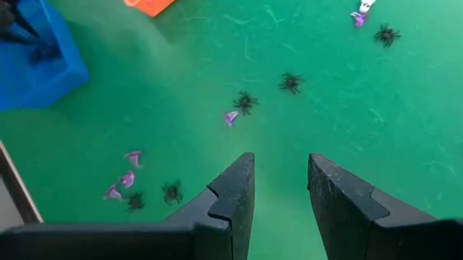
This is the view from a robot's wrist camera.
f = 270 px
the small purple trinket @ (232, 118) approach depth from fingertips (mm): 251
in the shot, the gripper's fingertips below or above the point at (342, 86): below
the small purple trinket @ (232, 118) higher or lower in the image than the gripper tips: higher
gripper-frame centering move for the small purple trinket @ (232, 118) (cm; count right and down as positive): -5.1, 6.6
